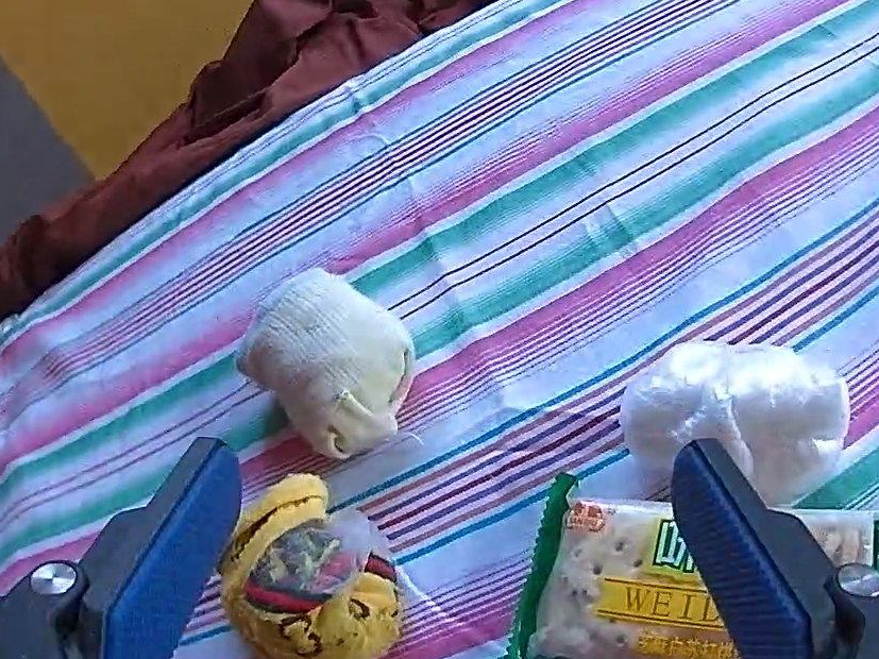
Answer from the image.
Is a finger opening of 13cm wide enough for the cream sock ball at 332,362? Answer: Yes
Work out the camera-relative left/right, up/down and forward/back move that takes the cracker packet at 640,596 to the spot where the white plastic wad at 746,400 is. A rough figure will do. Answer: Right 3cm, up 5cm and forward 1cm
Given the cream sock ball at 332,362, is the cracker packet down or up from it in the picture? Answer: Down
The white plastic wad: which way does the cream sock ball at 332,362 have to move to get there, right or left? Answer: Right
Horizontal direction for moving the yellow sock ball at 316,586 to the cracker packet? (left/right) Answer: Right
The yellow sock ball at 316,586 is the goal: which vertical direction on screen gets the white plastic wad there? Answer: Down
